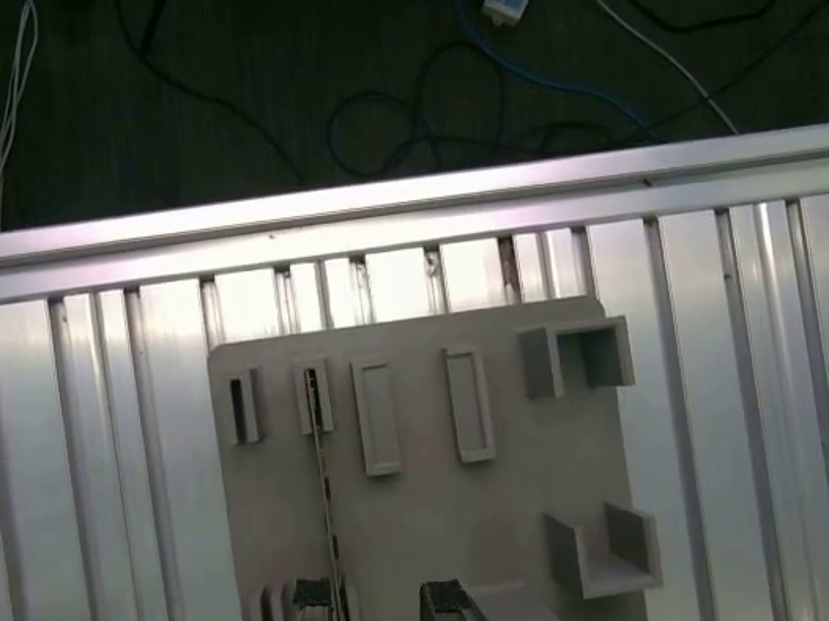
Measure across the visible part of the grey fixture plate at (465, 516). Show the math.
Real span ≈ 20.4 cm
Opposite edges: (236, 552), (629, 499)
Span in pixels = √((629 - 236)² + (552 - 499)²) = 397 px
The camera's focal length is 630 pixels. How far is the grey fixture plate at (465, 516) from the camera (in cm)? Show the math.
Depth = focal length · real span / span in pixels = 630 · 20.4 / 397 = 32.4 cm
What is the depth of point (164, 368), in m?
0.33
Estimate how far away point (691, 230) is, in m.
0.33
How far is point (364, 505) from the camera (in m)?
0.32
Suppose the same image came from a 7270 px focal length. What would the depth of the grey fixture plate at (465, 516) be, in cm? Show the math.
Depth = focal length · real span / span in pixels = 7270 · 20.4 / 397 = 373.6 cm
